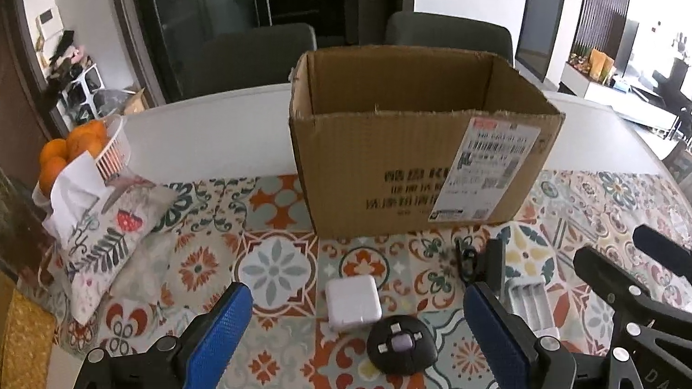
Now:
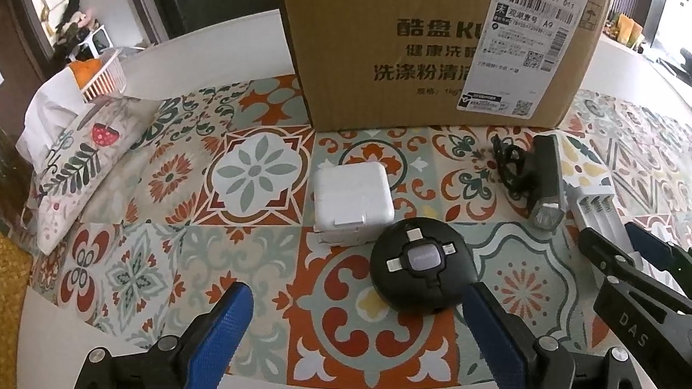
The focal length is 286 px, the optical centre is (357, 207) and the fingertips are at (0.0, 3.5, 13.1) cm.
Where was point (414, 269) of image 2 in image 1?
[395, 351]
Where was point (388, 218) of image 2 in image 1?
[378, 316]
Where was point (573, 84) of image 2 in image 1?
[525, 189]
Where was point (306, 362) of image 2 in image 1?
out of view
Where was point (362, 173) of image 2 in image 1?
[359, 285]
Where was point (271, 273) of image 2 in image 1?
[297, 351]
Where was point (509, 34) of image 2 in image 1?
[471, 170]
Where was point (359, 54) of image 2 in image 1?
[355, 192]
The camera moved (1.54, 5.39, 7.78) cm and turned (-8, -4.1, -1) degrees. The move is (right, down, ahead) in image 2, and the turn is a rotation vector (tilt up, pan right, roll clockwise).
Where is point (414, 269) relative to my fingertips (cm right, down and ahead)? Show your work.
In image 1: (395, 351)
Lens distortion: too large to triangulate
Estimated depth ~ 13.7 cm
Right of the camera = (x - centre x) * depth / focal length = (414 - 357) * 13.7 / 286 = 2.7 cm
Down from the camera = (y - centre y) * depth / focal length = (269 - 207) * 13.7 / 286 = 3.0 cm
Offset = (right, down, depth) - fingertips = (2.7, 3.0, 13.7) - (0.0, 3.5, 13.1) = (2.7, -0.5, 0.6) cm
Would closing now pinch that exact spot? maybe
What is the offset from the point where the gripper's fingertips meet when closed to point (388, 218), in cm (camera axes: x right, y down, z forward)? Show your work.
In image 1: (378, 316)
Lens distortion: too large to triangulate
Estimated depth ~ 15.5 cm
Right of the camera = (x - centre x) * depth / focal length = (388 - 357) * 15.5 / 286 = 1.7 cm
Down from the camera = (y - centre y) * depth / focal length = (218 - 207) * 15.5 / 286 = 0.6 cm
Offset = (right, down, depth) - fingertips = (1.7, 0.6, 15.5) - (0.0, 3.5, 13.1) = (1.7, -2.9, 2.4) cm
Would closing now pinch that exact spot? no
